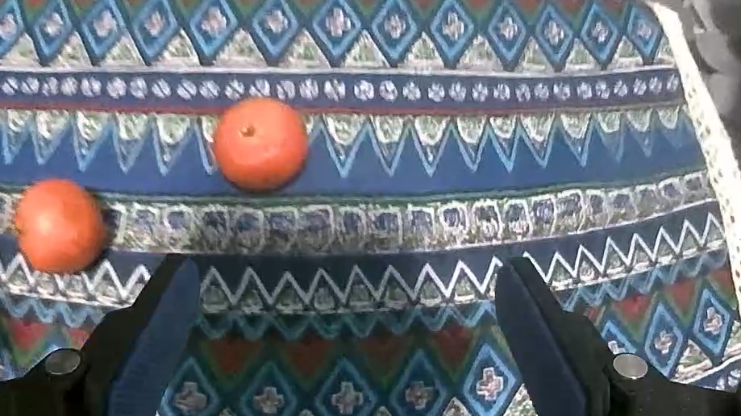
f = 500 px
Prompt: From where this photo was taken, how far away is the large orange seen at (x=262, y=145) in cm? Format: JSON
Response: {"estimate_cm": 22.7}

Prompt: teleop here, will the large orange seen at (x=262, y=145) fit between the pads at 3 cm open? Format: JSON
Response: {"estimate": false}

